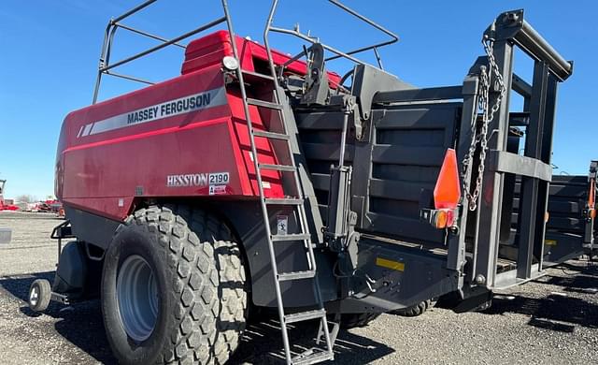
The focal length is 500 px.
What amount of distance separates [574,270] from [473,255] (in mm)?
7520

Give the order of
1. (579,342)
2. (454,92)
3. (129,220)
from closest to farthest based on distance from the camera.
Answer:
(454,92)
(129,220)
(579,342)

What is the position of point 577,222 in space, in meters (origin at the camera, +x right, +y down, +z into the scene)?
(3.84, 0.55, 6.87)

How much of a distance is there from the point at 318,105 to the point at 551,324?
14.2 feet

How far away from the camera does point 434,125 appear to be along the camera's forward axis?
3.20 m

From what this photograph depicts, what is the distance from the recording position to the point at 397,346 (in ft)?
15.6

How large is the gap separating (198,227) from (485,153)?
2054 mm

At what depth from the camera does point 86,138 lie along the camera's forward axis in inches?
209

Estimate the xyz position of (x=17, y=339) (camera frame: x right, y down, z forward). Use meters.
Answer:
(-2.65, 1.47, 4.70)

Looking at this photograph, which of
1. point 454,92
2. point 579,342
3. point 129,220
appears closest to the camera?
point 454,92

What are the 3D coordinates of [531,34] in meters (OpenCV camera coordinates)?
(1.53, -0.98, 3.29)

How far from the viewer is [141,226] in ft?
12.7

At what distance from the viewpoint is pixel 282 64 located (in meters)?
4.25

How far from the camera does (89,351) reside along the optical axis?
173 inches

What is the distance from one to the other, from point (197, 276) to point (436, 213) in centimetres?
168

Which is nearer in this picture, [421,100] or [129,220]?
[421,100]

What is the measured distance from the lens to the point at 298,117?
386cm

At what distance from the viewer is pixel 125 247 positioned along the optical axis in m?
4.01

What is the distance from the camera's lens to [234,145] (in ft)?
11.5

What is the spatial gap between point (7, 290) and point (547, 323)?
23.4ft

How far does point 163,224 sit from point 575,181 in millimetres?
5943

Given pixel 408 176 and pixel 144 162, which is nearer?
pixel 408 176
